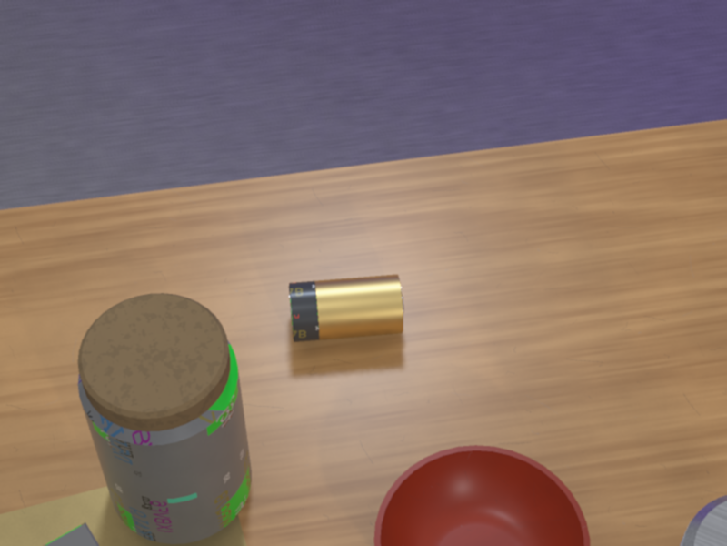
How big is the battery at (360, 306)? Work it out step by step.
True size: about 6.1 cm
Edge pixels: (291, 312), (402, 303)
Size in pixels = sqrt((402 - 291)^2 + (312 - 303)^2) = 111 px
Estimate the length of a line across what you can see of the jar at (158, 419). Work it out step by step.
True size: about 7.0 cm
Edge pixels: (90, 429), (243, 407)
Size in pixels = sqrt((243 - 90)^2 + (429 - 407)^2) = 155 px
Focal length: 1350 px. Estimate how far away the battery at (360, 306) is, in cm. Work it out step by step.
Distance = focal length * true size / size in pixels = 1350 * 6.1 / 111 = 74.2 cm
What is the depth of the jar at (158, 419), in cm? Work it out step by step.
Distance = focal length * true size / size in pixels = 1350 * 7.0 / 155 = 61.0 cm
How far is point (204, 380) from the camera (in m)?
0.59
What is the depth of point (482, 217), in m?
0.81
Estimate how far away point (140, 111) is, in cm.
208.2
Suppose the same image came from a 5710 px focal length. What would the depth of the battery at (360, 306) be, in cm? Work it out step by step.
Distance = focal length * true size / size in pixels = 5710 * 6.1 / 111 = 313.8 cm
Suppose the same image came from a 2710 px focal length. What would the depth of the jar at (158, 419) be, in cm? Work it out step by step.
Distance = focal length * true size / size in pixels = 2710 * 7.0 / 155 = 122.4 cm
